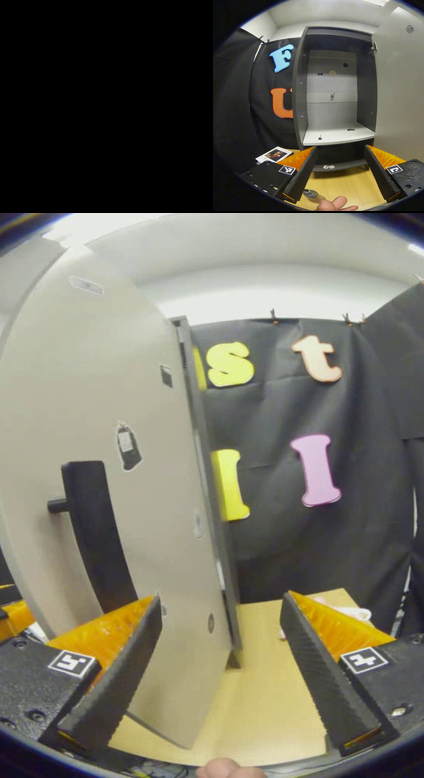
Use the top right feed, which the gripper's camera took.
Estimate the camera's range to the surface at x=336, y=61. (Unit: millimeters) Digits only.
585

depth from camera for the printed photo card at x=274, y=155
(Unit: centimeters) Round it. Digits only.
51

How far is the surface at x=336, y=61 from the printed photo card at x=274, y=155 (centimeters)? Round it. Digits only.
84

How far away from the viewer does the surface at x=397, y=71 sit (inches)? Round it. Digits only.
8

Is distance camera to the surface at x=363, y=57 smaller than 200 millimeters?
no

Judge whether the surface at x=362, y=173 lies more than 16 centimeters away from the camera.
yes

